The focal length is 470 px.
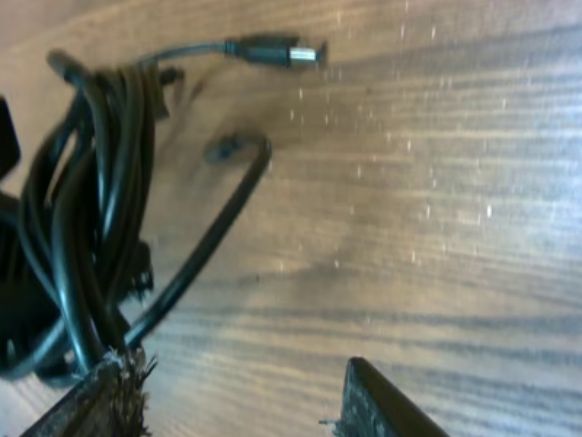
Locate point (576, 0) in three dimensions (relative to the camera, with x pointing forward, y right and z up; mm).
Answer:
(153, 89, 68)

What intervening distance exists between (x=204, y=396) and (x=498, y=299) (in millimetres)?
182

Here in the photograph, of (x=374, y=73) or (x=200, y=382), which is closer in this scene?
(x=374, y=73)

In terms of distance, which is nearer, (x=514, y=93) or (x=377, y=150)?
(x=514, y=93)

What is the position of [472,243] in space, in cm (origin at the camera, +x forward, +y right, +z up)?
(17.8, 6.5, -0.9)

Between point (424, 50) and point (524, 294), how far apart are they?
0.10m

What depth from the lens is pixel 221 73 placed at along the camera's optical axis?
0.26 metres

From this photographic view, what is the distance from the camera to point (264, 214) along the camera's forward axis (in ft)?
0.79

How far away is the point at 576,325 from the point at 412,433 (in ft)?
0.40

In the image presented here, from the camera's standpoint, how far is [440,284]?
18.6 centimetres

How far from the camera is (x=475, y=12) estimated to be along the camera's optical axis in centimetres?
17.2

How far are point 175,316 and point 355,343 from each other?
0.13 meters

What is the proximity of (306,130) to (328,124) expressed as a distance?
0.041 feet

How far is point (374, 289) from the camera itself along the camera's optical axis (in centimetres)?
20.4

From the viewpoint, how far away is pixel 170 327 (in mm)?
299

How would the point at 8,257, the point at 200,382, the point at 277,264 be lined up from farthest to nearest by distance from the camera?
the point at 200,382 > the point at 277,264 > the point at 8,257

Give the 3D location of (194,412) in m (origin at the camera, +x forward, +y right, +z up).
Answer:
(0.288, -0.060, -0.119)

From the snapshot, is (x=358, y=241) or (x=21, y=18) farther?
(x=21, y=18)

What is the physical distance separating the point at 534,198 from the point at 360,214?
6.7 cm

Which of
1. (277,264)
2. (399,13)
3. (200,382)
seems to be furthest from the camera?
(200,382)

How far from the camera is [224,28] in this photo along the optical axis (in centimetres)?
25.2

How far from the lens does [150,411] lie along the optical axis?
12.58 inches

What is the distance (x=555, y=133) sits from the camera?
159 millimetres
